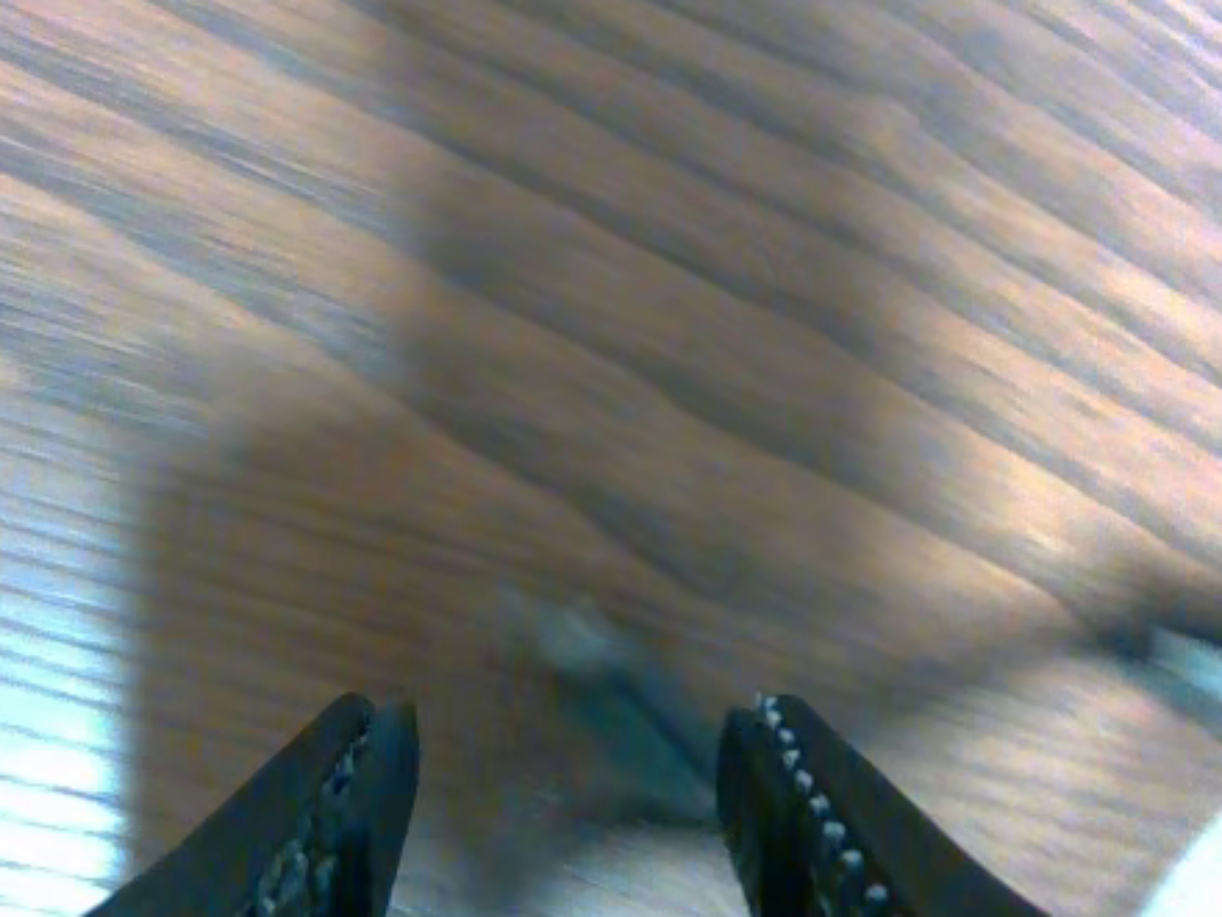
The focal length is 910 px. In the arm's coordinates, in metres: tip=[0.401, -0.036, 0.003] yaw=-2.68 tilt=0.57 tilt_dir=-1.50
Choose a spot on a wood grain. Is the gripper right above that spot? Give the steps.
Wood grain: pixel (806, 290)
Where the gripper would land: (536, 716)
Error right in the image ≈ 0.034 m
Error up in the image ≈ 0.053 m
Image right, in the arm's axes = (cos(yaw), sin(yaw)) = (cos(-2.68), sin(-2.68)) = (-0.895, -0.445)
Image up, in the arm's axes = (-sin(yaw), cos(yaw)) = (0.445, -0.895)
Move = error right × image right + error up × image up = 0.034 × (-0.895, -0.445) + 0.053 × (0.445, -0.895) = (-0.007, -0.063) m
Goal = tip + move = (0.401, -0.036) + (-0.007, -0.063) = (0.394, -0.099) m
Length of the move = √((-0.007)² + (-0.063)²) = 0.063 m
Lined up (within 0.02 m)? 0.063 ≥ 0.02, so no
